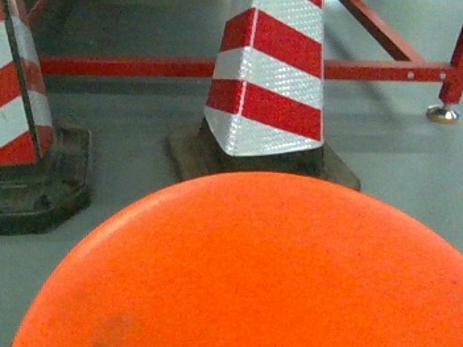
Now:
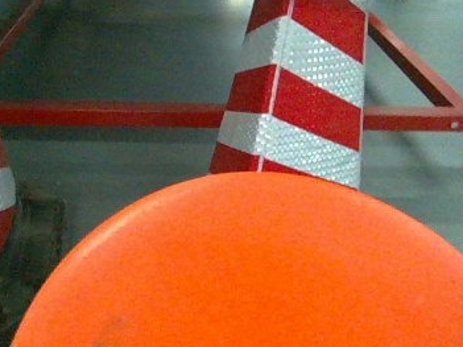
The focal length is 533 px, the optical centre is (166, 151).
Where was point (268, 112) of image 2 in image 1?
[250, 47]
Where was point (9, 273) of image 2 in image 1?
[50, 175]
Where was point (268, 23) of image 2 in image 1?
out of view
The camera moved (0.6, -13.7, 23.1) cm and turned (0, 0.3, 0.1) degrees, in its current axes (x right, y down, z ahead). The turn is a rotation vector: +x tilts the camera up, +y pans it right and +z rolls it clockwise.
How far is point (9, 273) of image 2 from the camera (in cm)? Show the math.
Same point in image 1: (50, 175)
Lens distortion: small
Without the rotation = (50, 175) rotated by (0, -0.3, -0.1) degrees = (47, 175)
Parallax in y = 175 − 273 = -98 px
Pixels from centre = 175 − 151 = 24 px
Depth = (focal length × move down − pixels from centre × move ahead) / parallax = (533 × (-13.7) − 24 × 23.1) / (-98) = (-7302.1 − 554.4) / (-98) = -7856.5 / (-98) = 80.2 cm
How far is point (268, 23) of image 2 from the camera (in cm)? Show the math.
Same point in image 1: out of view, so can't triangulate
Depth ≈ 70.9 cm
